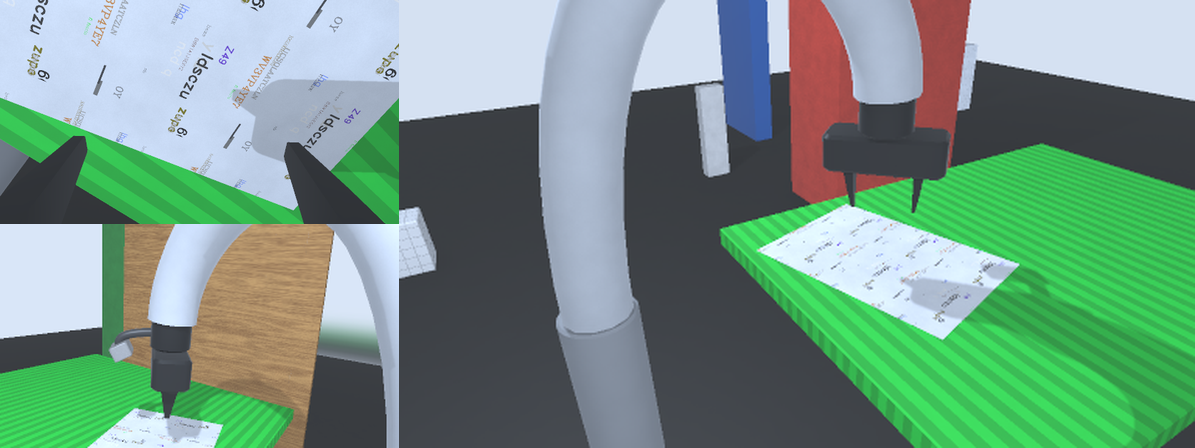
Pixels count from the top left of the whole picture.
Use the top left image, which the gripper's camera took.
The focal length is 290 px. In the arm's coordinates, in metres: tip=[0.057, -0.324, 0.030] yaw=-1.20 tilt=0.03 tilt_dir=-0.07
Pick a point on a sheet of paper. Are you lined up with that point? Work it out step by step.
Sheet of paper: pixel (192, 33)
Going straight down, the gripper lands at: (186, 61)
Offset right in the picture ≈ 0.004 m
Offset up in the picture ≈ 0.018 m
Picture right, in the arm's axes = (cos(yaw), sin(yaw)) = (cos(-1.20), sin(-1.20)) = (0.362, -0.932)
Picture up, in the arm's axes = (-sin(yaw), cos(yaw)) = (0.932, 0.362)
Move = offset right × picture right + offset up × picture up = 0.004 × (0.362, -0.932) + 0.018 × (0.932, 0.362) = (0.018, 0.003) m
Goal = tip + move = (0.057, -0.324) + (0.018, 0.003) = (0.075, -0.321) m
Length of the move = √(0.018² + 0.003²) = 0.018 m
Lined up (within 0.02 m)? 0.018 < 0.02, so yes
